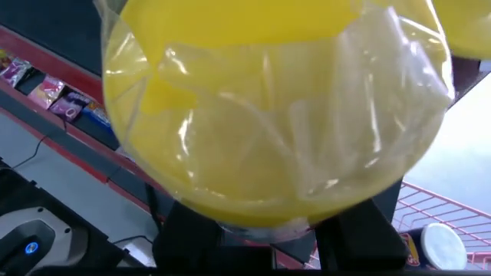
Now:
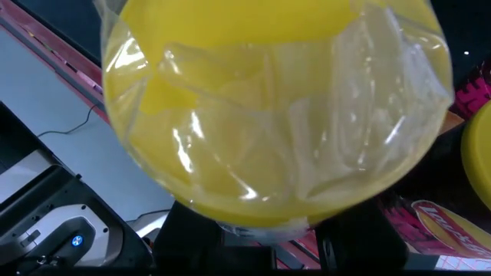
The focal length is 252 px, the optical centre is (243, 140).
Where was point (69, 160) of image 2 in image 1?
hidden
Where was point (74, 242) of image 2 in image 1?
[28, 250]
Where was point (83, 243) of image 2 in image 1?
[38, 249]
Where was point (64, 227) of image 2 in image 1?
[16, 233]
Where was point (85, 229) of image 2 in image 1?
[42, 233]
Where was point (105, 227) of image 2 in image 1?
[67, 227]
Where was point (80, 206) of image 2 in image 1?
[37, 209]
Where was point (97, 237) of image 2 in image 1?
[57, 239]
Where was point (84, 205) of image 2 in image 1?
[42, 208]
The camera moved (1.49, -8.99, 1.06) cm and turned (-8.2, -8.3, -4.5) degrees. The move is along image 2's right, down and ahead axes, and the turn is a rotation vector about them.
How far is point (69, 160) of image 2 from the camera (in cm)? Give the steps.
In image 1: hidden, so can't triangulate
Depth: about 131.9 cm
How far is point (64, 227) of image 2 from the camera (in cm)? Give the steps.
In image 1: (16, 233)
Lens distortion: small
Without the rotation = (16, 233) rotated by (8.2, 8.3, 4.5) degrees = (77, 172)
Parallax in y = 172 - 227 = -55 px
Pixels from centre = 172 - 140 = 32 px
Depth = (focal length * move down - pixels from centre * move ahead) / parallax = (252 * (-8.99) - 32 * 1.06) / (-55) = (-2265.48 - 33.92) / (-55) = -2299.4 / (-55) = 41.8 cm
